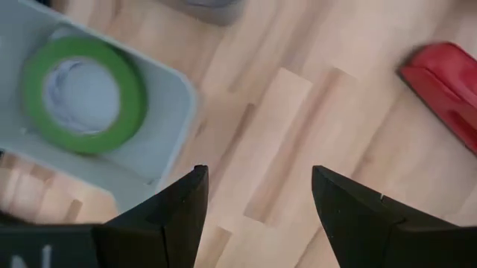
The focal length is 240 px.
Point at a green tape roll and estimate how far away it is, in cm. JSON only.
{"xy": [83, 141], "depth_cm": 25.3}
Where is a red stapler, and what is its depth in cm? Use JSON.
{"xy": [437, 71], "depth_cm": 22.6}
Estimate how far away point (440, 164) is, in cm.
28.4
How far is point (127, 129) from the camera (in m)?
0.254
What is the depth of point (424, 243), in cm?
5.0
